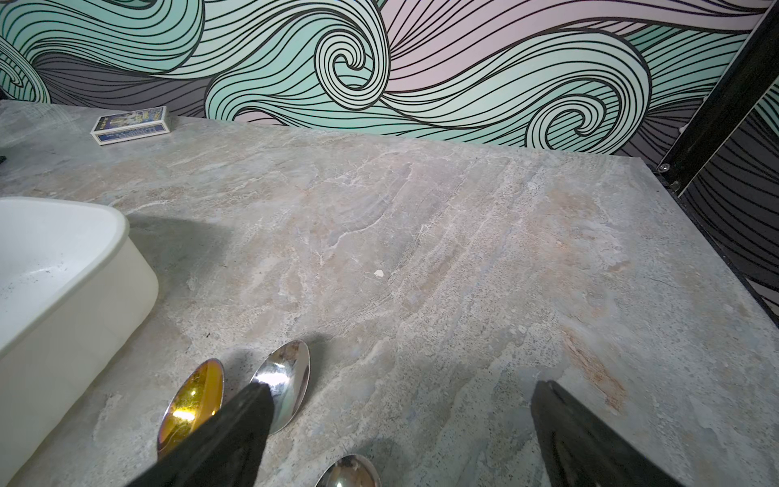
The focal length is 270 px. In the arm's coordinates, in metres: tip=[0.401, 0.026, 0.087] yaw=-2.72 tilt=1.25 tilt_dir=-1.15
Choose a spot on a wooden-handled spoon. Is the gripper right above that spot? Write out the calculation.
Wooden-handled spoon: at (350, 470)
Going straight down, the gripper lands at: (394, 448)
Error right in the picture: about -0.023 m
Error up in the picture: about -0.010 m
Picture right, in the arm's axes = (cos(yaw), sin(yaw)) = (cos(-2.72), sin(-2.72)) = (-0.912, -0.409)
Picture up, in the arm's axes = (-sin(yaw), cos(yaw)) = (0.409, -0.912)
Move = error right * picture right + error up * picture up = -0.023 * (-0.912, -0.409) + (-0.010) * (0.409, -0.912) = (0.017, 0.019) m
Target = tip + move = (0.401, 0.026) + (0.017, 0.019) = (0.418, 0.045) m
Length of the move = sqrt(0.017^2 + 0.019^2) = 0.025 m
Lined up (within 0.02 m)? 0.025 >= 0.02, so no
